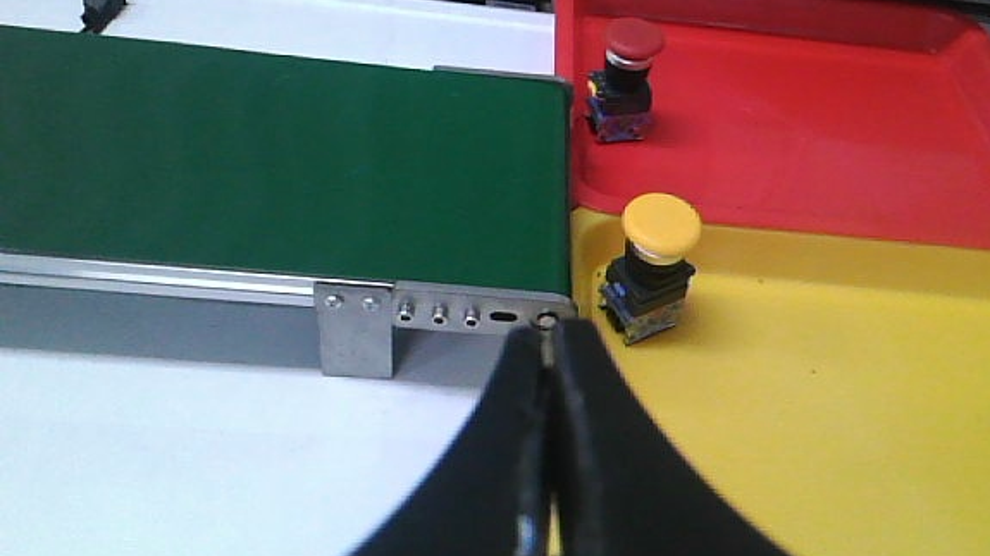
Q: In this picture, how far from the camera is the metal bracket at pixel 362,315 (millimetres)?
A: 372 millimetres
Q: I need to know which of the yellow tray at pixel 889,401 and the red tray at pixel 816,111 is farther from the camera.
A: the red tray
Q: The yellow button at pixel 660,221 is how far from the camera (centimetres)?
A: 39.8 centimetres
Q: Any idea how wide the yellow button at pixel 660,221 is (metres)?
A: 0.036 metres
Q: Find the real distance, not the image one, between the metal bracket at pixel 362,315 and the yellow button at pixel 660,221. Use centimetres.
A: 14.2 centimetres
